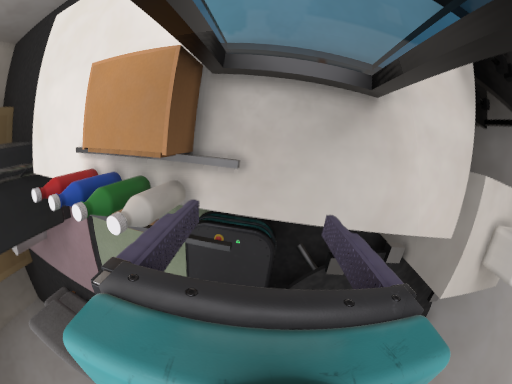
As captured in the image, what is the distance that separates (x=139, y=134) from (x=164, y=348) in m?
0.37

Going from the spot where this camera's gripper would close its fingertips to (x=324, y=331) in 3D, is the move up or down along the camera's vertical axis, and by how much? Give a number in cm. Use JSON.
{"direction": "down", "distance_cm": 1.6}

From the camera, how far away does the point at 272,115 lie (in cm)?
41.0

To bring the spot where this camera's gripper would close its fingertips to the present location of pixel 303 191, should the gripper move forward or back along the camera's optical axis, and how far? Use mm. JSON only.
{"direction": "forward", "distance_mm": 234}

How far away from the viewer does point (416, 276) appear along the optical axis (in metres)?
0.89

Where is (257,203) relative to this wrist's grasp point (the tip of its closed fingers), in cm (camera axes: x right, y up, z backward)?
(-0.3, 0.2, -25.1)

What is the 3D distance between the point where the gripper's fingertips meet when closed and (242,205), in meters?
0.26

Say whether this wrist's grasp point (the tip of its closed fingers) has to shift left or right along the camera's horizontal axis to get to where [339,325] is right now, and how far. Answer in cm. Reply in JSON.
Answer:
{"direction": "right", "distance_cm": 2.1}

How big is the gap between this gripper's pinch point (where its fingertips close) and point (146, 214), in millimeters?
221

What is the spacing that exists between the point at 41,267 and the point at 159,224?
3953mm

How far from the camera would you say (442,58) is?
134 mm

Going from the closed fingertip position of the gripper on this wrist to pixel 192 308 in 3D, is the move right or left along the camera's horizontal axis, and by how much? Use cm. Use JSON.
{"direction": "left", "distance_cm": 2.7}

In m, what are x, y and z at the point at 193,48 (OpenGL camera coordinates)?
(-0.098, 0.226, -0.263)

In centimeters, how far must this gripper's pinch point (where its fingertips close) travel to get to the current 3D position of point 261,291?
13.6

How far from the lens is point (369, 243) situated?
1.22 metres

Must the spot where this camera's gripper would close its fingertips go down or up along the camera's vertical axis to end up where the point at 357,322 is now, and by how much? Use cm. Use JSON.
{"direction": "down", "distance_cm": 1.8}

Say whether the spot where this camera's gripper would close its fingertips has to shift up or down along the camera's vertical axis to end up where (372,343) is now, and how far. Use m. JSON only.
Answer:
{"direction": "down", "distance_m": 0.019}

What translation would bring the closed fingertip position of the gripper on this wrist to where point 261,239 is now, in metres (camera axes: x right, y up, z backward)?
(0.020, -0.203, -0.783)

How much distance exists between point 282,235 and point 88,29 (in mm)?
1412

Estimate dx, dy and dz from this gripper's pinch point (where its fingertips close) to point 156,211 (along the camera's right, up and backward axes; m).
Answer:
(-0.184, -0.008, -0.134)
